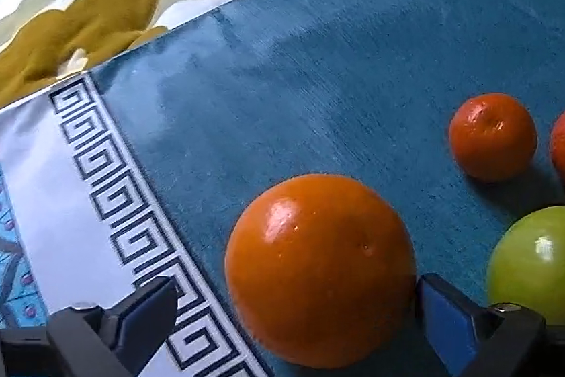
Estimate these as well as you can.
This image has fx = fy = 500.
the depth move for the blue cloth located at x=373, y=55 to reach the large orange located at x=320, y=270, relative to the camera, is closer
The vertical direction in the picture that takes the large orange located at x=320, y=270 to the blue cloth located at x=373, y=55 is up.
